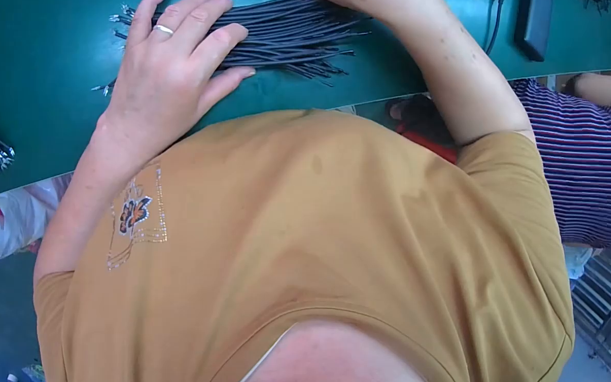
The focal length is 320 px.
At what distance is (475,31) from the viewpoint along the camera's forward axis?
1.151ft

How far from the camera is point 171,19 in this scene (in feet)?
0.688

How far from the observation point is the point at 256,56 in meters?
0.266

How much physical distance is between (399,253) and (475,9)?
0.368m

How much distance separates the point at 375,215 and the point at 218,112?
7.19 inches

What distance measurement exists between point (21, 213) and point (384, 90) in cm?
71.8

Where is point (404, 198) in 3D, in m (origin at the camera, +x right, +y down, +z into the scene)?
(0.070, 0.006, 0.216)

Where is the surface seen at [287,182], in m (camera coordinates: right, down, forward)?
(-0.012, -0.005, 0.209)

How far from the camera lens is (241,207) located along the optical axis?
0.200 m

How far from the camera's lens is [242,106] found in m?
0.299

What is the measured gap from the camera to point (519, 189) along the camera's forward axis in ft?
0.760

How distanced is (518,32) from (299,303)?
19.94 inches

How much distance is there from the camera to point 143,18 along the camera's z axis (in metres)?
0.207

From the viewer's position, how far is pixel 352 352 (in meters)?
0.147

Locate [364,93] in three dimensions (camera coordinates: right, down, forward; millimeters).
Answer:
(67, -105, 333)

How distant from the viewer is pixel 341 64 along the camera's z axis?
307 millimetres
